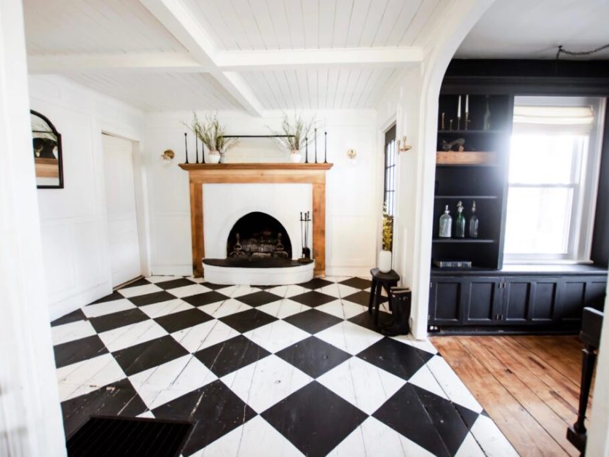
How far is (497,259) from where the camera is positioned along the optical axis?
8.47 feet

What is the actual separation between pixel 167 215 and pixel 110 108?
5.23 feet

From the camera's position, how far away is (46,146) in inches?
114

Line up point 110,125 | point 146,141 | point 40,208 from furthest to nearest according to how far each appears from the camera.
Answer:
point 146,141, point 110,125, point 40,208

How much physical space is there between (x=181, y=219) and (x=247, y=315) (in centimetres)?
224

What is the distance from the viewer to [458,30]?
1.72m

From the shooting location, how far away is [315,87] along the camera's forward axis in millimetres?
3252

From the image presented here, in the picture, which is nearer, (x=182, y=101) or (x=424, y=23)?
(x=424, y=23)

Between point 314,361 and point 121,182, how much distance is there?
12.1 feet

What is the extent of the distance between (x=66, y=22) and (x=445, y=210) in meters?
3.43

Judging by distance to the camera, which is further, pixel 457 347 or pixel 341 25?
pixel 457 347

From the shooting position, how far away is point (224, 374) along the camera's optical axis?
2015 millimetres

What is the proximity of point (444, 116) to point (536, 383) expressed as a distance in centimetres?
232

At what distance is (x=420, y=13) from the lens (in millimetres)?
1867

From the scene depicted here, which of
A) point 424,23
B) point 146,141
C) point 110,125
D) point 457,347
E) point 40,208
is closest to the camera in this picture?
point 424,23

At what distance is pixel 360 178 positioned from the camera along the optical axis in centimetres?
422

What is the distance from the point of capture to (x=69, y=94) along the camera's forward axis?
10.3ft

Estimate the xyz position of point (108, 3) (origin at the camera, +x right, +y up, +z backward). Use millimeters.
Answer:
(-1236, 1421, -1793)

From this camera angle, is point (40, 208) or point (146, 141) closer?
point (40, 208)

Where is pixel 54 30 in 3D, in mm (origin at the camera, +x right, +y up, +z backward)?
(-1850, 1467, -2119)

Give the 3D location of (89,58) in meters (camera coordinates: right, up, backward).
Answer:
(-1.88, 1.49, -2.49)

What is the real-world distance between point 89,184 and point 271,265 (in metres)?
2.42

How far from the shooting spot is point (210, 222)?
4.28m
